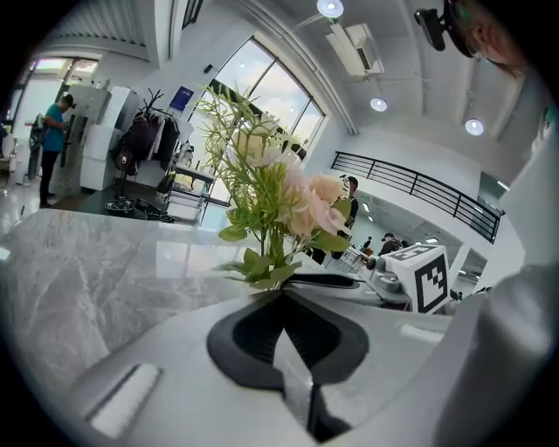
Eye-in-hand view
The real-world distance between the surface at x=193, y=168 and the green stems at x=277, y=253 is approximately 101.2 inches.
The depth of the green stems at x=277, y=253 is 5.5 inches.
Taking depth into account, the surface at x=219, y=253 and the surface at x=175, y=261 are 5.7 inches apart.
